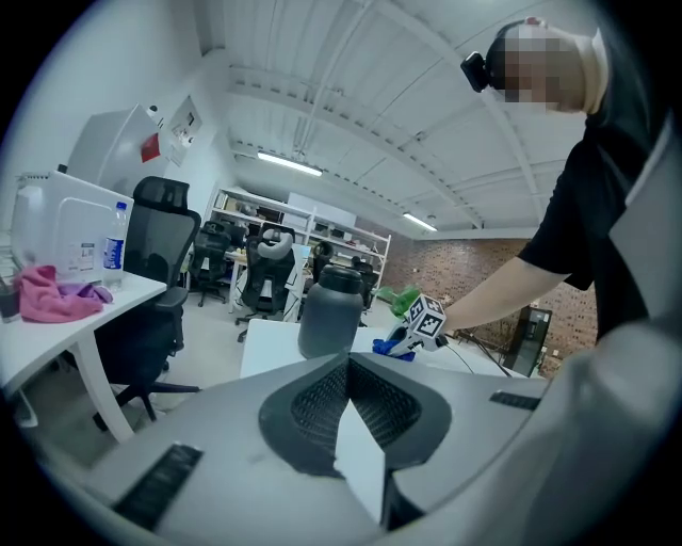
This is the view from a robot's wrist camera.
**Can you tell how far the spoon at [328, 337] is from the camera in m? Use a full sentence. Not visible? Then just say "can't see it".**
can't see it

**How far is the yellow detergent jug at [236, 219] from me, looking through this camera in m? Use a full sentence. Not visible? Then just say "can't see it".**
can't see it

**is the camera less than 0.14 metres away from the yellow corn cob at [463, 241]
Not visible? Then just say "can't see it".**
can't see it

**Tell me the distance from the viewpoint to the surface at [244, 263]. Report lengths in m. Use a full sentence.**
The estimated depth of the surface at [244, 263] from the camera is 1.93 metres.

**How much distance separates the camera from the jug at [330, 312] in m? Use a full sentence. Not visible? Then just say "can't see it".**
The camera is separated from the jug at [330, 312] by 0.33 metres.

